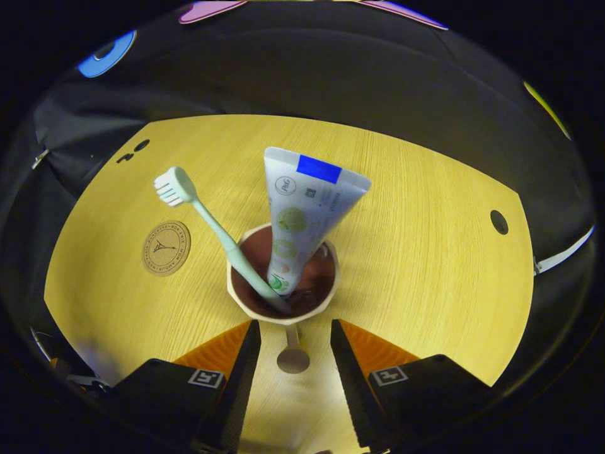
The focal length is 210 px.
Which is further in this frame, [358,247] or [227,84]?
[227,84]

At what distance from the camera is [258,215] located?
10.07 inches

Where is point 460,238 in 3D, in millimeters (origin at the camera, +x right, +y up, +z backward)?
(229, -17, -226)

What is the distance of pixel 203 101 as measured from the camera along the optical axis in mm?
348

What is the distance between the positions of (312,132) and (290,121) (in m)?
0.065

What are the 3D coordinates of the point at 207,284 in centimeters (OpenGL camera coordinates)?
(-11.2, -7.6, -21.1)

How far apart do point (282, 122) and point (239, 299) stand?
1.246 feet

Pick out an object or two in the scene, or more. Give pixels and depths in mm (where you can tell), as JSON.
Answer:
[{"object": "cup", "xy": [283, 296]}, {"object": "yellow wooden desktop", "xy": [423, 265], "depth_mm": 212}]

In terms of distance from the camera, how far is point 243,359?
0.268 ft

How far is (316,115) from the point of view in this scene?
0.342 meters

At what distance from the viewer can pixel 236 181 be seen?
0.286 meters

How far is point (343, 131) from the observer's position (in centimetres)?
33.7

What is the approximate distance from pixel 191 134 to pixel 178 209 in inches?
9.44

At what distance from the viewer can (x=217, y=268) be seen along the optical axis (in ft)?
0.723

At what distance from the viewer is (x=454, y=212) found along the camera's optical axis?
0.813 ft

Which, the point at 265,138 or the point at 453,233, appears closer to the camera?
the point at 453,233

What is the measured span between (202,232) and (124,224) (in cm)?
19.9

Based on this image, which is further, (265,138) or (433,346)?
(265,138)
